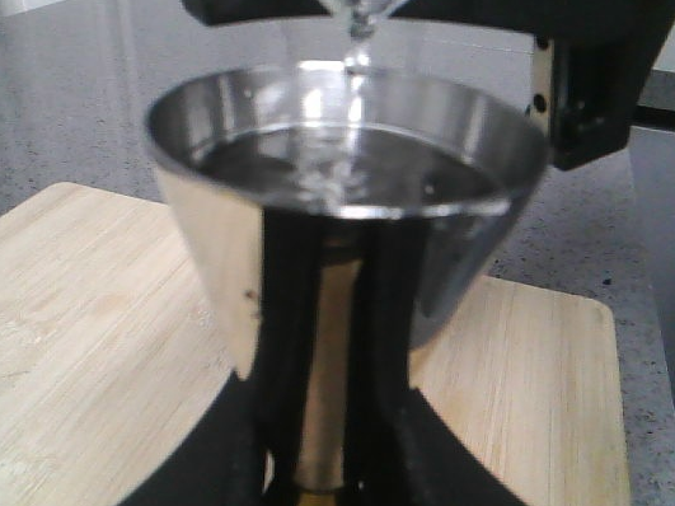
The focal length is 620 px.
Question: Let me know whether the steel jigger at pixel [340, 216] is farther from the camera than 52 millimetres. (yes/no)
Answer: yes

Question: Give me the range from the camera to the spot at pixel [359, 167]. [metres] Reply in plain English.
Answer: The spot at pixel [359, 167] sits 0.116 metres from the camera.

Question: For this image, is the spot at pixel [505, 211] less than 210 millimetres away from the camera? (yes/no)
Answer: yes

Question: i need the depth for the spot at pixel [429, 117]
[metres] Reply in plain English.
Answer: In camera coordinates, the spot at pixel [429, 117] has a depth of 0.120 metres.

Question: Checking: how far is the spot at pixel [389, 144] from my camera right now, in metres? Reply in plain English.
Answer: The depth of the spot at pixel [389, 144] is 0.119 metres.

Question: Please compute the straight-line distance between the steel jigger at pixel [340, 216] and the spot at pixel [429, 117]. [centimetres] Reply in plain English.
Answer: Taking depth into account, the steel jigger at pixel [340, 216] and the spot at pixel [429, 117] are 6.1 centimetres apart.

